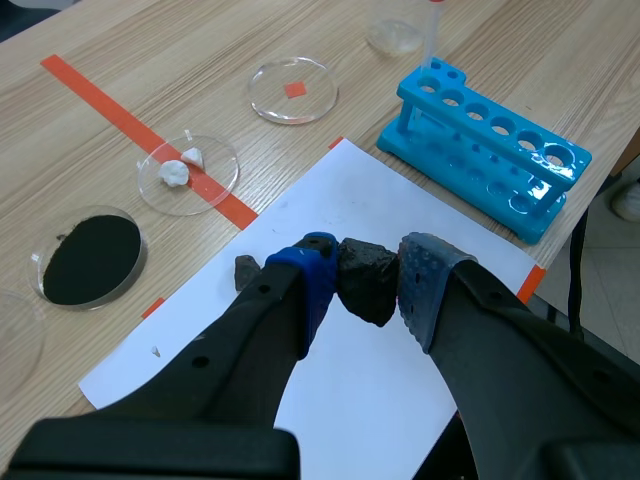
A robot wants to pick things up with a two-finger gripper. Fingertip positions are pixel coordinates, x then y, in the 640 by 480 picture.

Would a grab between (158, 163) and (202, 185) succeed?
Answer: Yes

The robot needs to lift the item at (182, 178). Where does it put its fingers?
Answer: [[157, 160], [196, 196]]

